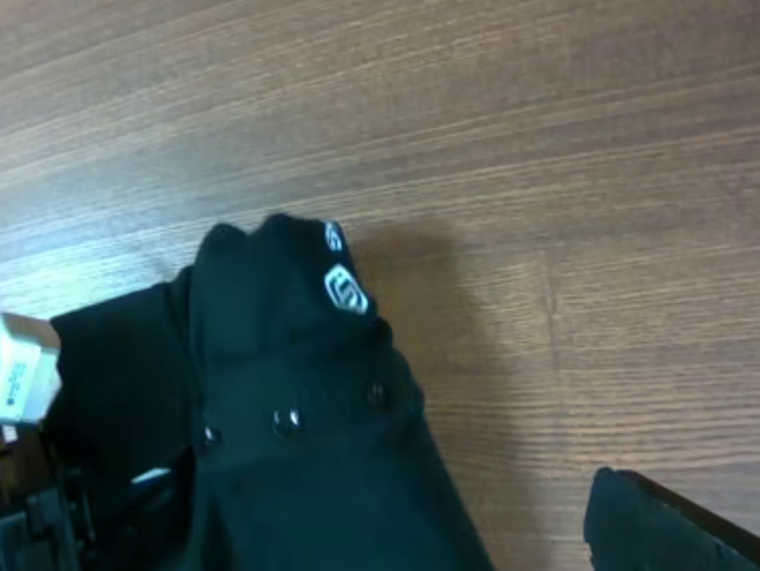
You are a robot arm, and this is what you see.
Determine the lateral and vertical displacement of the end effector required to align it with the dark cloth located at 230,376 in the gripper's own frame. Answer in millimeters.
22 mm left; 76 mm down

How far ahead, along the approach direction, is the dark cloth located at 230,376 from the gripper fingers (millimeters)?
about 138 mm

